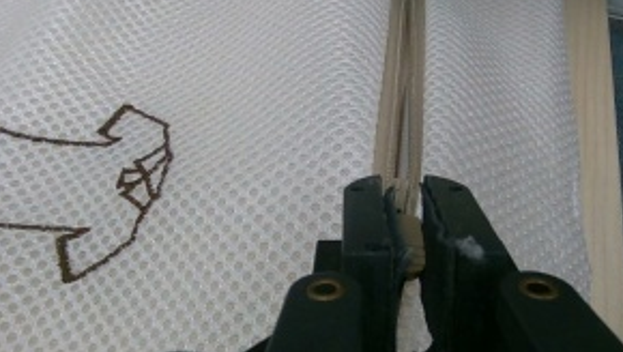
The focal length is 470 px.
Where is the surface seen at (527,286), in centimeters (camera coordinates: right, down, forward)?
(3.3, 1.7, 6.8)

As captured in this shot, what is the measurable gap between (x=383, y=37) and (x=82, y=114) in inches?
4.47

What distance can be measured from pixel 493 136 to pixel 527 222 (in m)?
0.033

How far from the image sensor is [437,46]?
176 mm

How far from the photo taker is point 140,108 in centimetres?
17.6

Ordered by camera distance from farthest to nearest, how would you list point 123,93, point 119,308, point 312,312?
point 123,93, point 119,308, point 312,312

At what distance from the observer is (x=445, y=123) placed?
160 millimetres

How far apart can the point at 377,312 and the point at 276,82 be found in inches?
4.64

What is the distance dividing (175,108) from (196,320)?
84 mm

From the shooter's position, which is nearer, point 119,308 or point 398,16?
point 119,308

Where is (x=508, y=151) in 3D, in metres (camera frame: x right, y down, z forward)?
(0.070, -0.009, 0.159)

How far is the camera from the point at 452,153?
0.510 feet

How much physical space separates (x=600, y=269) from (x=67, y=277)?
0.554ft

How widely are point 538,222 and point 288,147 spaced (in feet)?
0.290

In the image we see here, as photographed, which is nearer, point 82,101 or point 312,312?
point 312,312

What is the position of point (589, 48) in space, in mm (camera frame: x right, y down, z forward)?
(120, -56, 189)

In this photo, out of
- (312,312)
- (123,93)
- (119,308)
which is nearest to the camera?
(312,312)

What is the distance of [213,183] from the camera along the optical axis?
159 mm

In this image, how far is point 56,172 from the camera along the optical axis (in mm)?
164

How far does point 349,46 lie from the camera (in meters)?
0.180

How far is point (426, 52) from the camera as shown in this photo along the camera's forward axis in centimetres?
17.5

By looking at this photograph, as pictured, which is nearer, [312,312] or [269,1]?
[312,312]

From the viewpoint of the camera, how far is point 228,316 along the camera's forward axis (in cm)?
12.3
